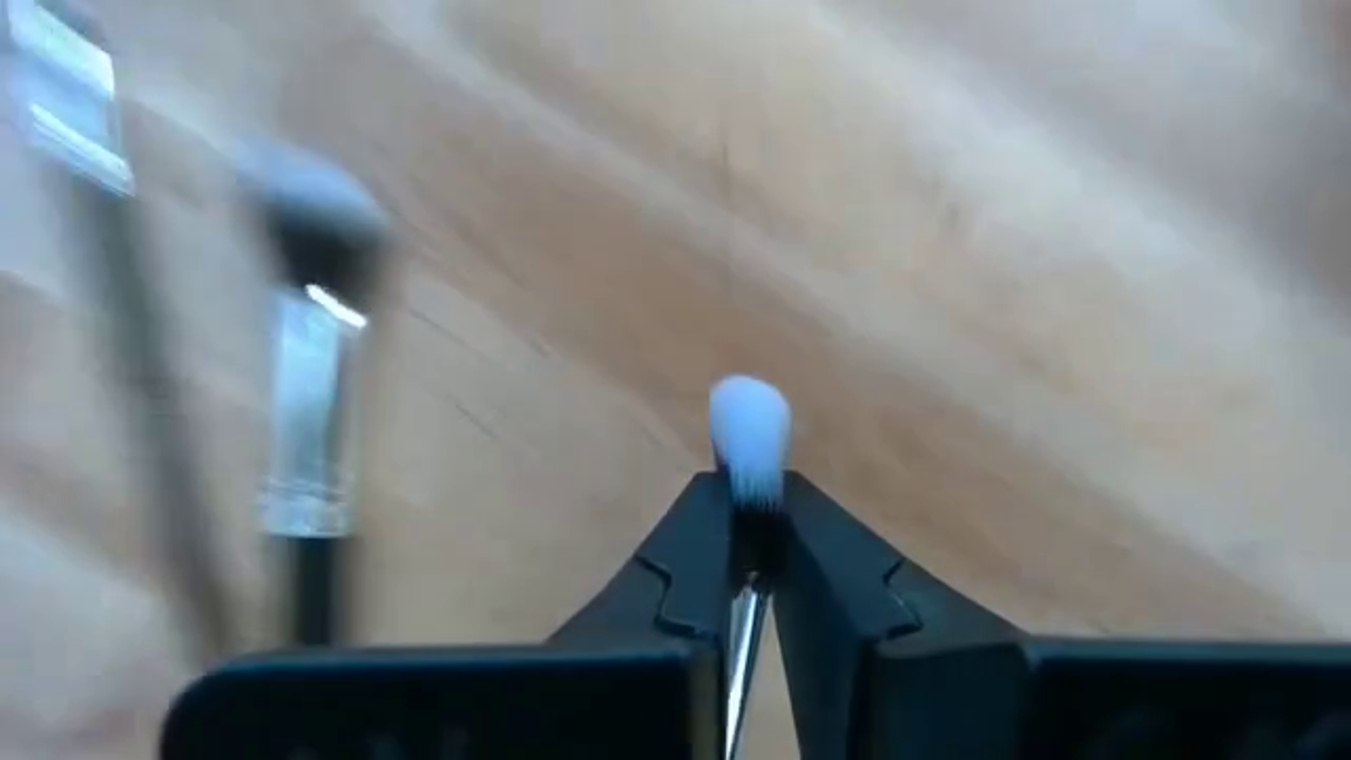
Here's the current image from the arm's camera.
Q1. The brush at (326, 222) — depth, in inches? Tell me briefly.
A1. The z-distance from the camera to the brush at (326, 222) is 5.2 in.

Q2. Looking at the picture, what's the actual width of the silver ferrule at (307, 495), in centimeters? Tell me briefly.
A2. The true width of the silver ferrule at (307, 495) is 1.6 cm.

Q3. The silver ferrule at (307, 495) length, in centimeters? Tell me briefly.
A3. The longest measurement of the silver ferrule at (307, 495) is around 4.9 cm.

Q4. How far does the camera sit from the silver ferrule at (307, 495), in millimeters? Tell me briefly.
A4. Relative to the camera, the silver ferrule at (307, 495) sits at a depth of 135 mm.

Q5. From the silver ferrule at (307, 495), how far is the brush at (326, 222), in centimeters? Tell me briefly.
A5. distance from the silver ferrule at (307, 495) to the brush at (326, 222) is roughly 5.4 cm

